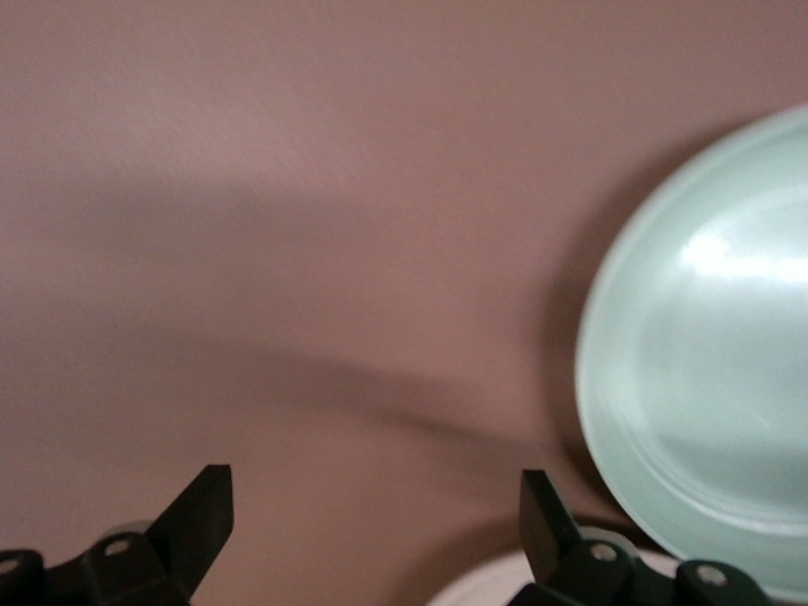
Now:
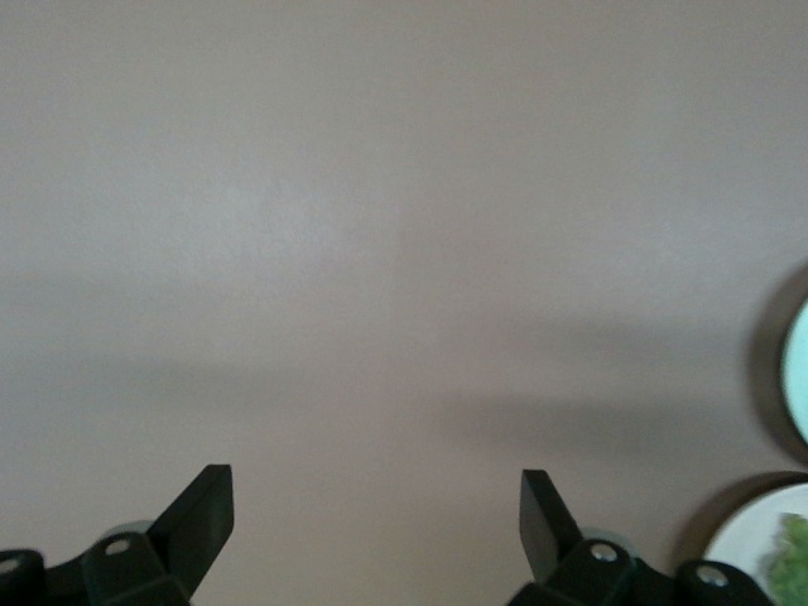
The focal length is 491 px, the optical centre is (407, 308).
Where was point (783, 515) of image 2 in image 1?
hidden
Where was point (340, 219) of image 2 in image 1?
out of view
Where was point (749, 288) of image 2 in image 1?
[557, 175]
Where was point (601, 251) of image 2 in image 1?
[295, 79]
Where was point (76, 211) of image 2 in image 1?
out of view
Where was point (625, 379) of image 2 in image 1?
[322, 315]
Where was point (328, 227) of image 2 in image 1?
out of view
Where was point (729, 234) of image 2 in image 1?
[531, 63]
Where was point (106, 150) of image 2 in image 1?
out of view
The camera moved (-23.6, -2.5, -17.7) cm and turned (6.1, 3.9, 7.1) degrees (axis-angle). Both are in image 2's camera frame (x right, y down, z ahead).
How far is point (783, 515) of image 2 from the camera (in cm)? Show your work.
Same point in image 1: hidden, so can't triangulate
Depth ≈ 40.2 cm
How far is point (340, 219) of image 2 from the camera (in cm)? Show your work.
Same point in image 1: out of view, so can't triangulate
Depth ≈ 40.9 cm
